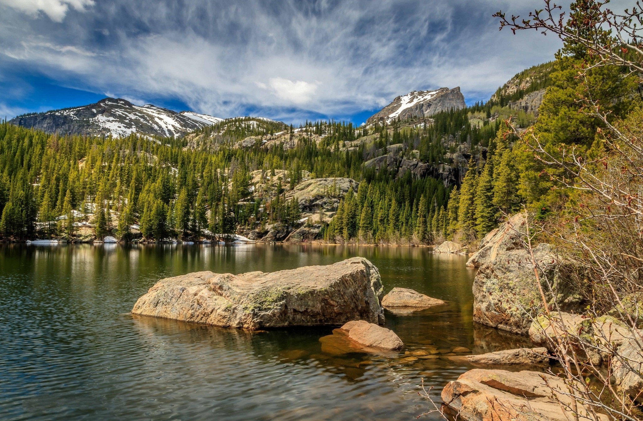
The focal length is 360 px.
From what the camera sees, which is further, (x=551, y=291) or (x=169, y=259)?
(x=169, y=259)

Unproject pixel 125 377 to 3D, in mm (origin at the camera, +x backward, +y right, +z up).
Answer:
(-11617, -6343, -5415)

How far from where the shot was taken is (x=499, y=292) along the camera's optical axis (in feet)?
60.8

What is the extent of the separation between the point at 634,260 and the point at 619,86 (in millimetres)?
22192

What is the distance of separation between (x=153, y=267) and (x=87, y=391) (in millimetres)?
35026

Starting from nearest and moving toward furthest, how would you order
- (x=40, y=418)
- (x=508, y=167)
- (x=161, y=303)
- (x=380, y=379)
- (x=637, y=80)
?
(x=637, y=80) → (x=40, y=418) → (x=380, y=379) → (x=161, y=303) → (x=508, y=167)

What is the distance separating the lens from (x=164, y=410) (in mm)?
9469

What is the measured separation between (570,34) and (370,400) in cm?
951

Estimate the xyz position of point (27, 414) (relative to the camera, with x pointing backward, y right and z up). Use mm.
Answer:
(-9078, -7421, -5167)

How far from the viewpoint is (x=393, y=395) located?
10.3 metres

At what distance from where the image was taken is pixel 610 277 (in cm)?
539

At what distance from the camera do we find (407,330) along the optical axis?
17859 millimetres

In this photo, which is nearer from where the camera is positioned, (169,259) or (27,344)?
(27,344)

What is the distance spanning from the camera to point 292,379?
11.5 metres

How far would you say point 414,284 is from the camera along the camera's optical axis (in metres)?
33.0

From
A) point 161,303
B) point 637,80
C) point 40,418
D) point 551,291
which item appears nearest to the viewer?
point 551,291

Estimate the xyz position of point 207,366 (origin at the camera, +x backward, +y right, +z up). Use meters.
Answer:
(-12.61, -3.99, -5.47)

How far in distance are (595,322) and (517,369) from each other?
395 inches

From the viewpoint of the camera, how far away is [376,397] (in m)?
10.1

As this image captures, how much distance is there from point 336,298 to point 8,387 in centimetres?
1273

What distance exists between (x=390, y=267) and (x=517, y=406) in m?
39.3

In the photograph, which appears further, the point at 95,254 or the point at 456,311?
the point at 95,254

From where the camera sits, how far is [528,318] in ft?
56.5
